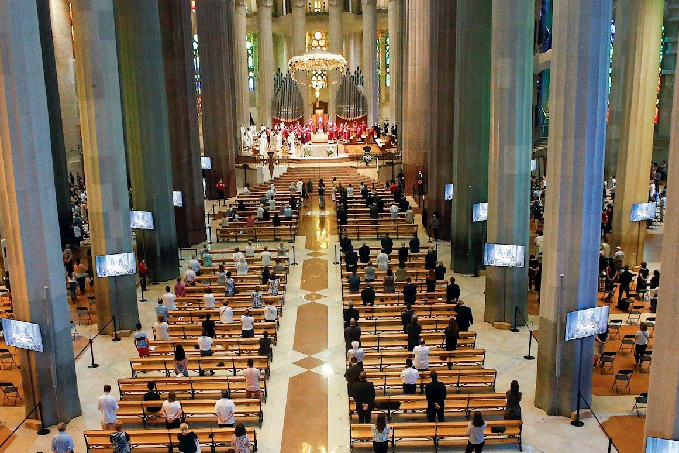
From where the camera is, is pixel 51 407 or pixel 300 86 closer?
pixel 51 407

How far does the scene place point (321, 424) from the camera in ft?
50.3

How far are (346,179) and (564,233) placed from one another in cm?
3353

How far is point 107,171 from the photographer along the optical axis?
823 inches

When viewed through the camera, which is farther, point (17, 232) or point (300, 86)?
point (300, 86)

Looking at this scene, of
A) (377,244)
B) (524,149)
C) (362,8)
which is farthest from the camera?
(362,8)

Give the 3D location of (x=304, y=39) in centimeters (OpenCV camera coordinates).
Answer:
(-334, -1758, 6941)

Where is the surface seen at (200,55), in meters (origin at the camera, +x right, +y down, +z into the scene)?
(-7.89, -9.54, 41.05)

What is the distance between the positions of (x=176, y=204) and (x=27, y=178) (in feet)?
51.1

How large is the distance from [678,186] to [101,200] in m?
15.9

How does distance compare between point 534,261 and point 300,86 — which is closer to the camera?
point 534,261

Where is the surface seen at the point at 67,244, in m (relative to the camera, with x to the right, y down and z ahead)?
(-12.20, 0.85, 31.81)

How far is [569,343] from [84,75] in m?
15.2

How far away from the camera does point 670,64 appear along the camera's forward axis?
131 ft

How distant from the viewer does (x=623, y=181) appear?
26863 mm

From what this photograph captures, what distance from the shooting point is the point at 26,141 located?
15.3 meters

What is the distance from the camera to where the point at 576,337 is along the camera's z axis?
15.3m

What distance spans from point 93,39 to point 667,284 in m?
17.2

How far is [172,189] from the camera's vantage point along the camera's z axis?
92.8 feet

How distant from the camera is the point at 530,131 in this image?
2102 cm

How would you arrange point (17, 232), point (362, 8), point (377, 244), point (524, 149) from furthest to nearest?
point (362, 8) > point (377, 244) > point (524, 149) > point (17, 232)

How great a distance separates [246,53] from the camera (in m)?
58.8

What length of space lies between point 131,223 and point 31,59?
9889mm
